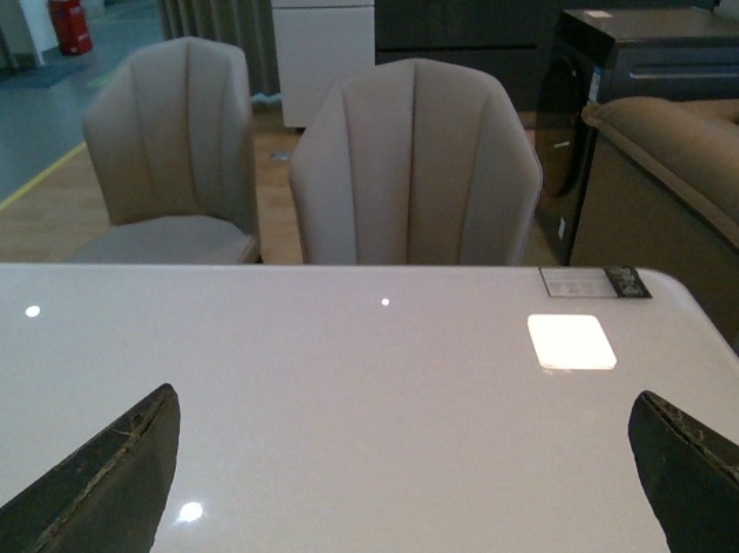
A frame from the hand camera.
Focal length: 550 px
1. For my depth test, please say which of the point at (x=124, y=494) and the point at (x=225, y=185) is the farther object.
point at (x=225, y=185)
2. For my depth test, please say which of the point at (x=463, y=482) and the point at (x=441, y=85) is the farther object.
point at (x=441, y=85)
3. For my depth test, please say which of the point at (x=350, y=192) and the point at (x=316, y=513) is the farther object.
point at (x=350, y=192)
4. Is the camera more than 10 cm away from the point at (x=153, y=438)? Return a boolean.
False
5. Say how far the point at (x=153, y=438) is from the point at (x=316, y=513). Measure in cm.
41.7
